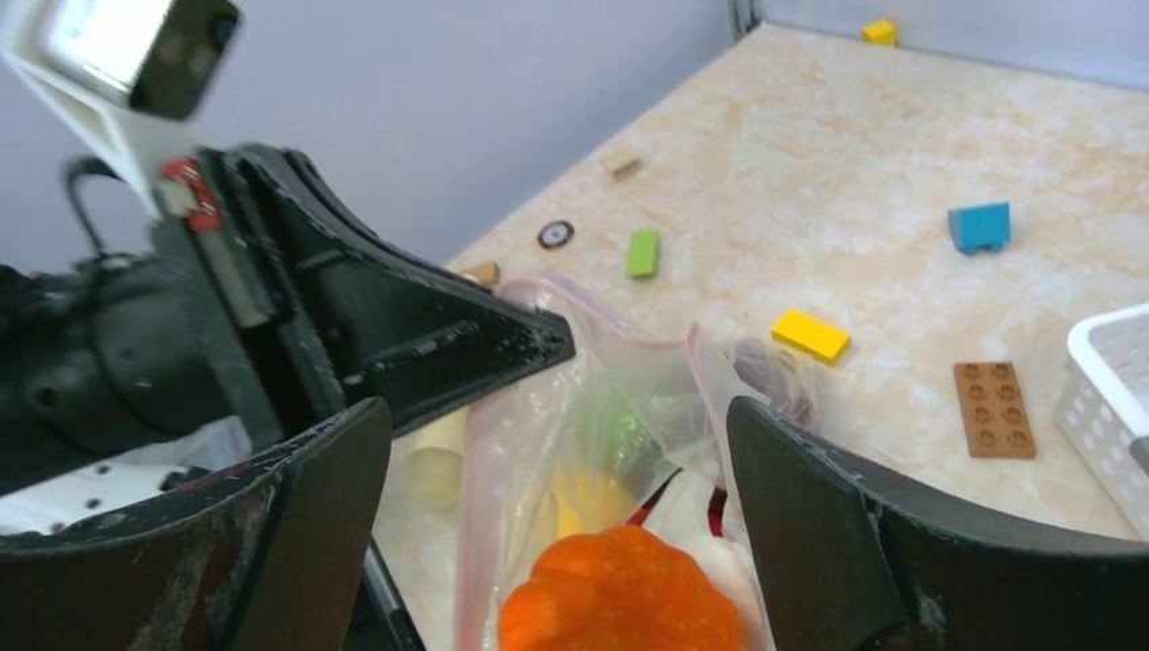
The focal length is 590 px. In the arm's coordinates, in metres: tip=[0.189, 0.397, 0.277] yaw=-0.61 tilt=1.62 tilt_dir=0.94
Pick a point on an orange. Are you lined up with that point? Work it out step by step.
Orange: pixel (623, 597)
Where the gripper would land if it went straight down: (633, 534)
Offset right in the image ≈ -0.003 m
Offset up in the image ≈ -0.022 m
Image right, in the arm's axes = (cos(yaw), sin(yaw)) = (cos(-0.61), sin(-0.61)) = (0.820, -0.573)
Image up, in the arm's axes = (-sin(yaw), cos(yaw)) = (0.573, 0.820)
Move = offset right * image right + offset up * image up = -0.003 * (0.820, -0.573) + (-0.022) * (0.573, 0.820) = (-0.015, -0.016) m
Target = tip + move = (0.189, 0.397) + (-0.015, -0.016) = (0.174, 0.381) m
Length of the move = sqrt((-0.015)^2 + (-0.016)^2) = 0.022 m
Lined up (within 0.02 m)? 0.022 >= 0.02, so no
